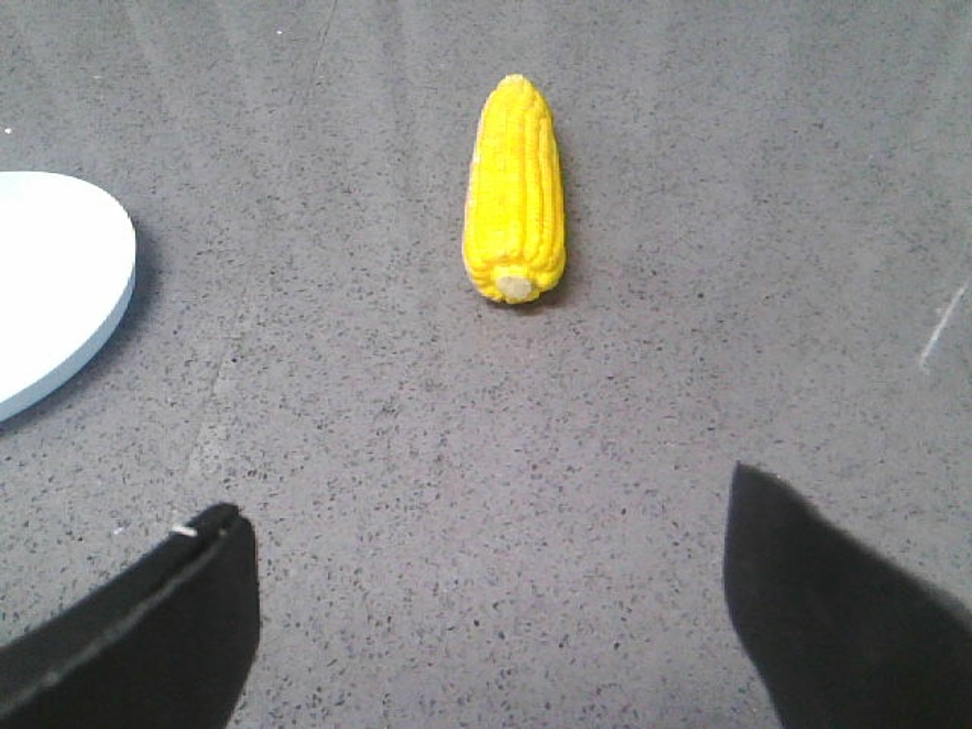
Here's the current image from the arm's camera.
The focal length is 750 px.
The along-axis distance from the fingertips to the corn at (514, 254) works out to 0.244 meters.
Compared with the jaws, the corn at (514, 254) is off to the right.
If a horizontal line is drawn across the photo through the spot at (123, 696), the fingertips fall above it.
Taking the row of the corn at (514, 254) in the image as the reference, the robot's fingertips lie below it.
